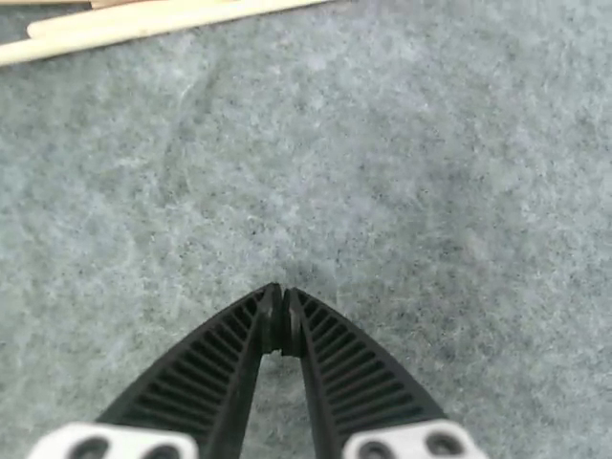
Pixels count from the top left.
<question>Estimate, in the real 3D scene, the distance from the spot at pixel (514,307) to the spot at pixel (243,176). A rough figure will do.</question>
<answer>11 centimetres.</answer>
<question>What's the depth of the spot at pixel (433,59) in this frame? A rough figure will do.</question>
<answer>17 centimetres.</answer>
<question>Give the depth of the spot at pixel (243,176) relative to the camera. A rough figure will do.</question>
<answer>15 centimetres.</answer>
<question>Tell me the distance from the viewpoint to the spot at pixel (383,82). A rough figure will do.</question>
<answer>17 centimetres.</answer>
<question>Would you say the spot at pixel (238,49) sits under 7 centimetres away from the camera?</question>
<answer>No.</answer>
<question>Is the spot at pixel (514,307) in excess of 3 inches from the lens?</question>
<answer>Yes.</answer>
